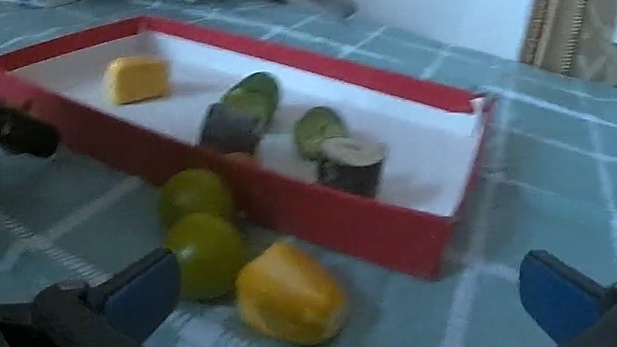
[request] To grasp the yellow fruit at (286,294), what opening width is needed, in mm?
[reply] approx. 41 mm
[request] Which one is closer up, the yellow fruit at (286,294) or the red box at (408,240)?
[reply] the yellow fruit
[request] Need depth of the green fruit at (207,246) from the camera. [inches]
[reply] approx. 7.4 in
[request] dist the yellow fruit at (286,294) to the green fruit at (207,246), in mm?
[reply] approx. 34 mm
